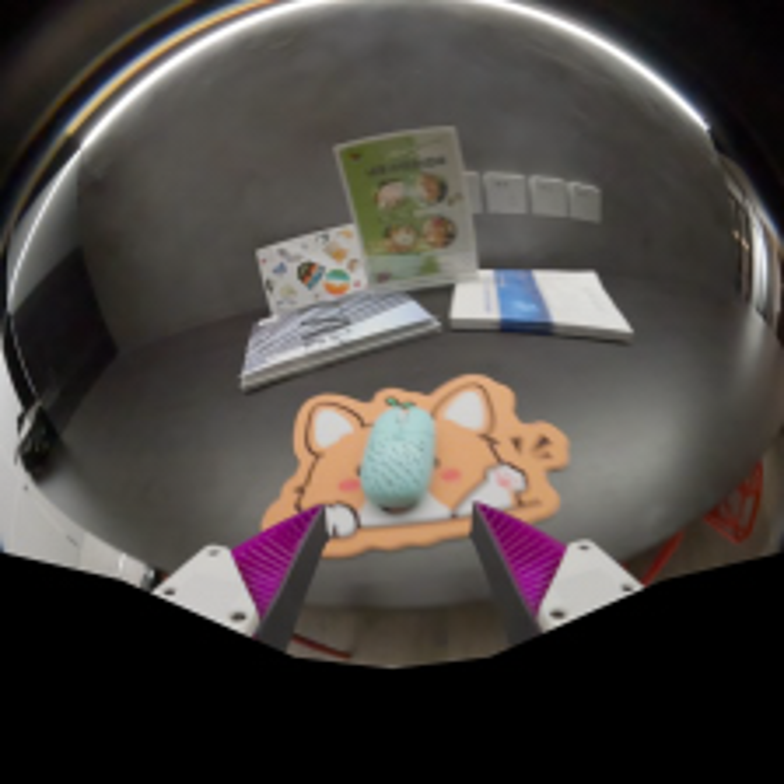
Input: What's the minimum gripper opening that fits around the small pale teal mouse? A rough figure will do.
Output: 2 inches
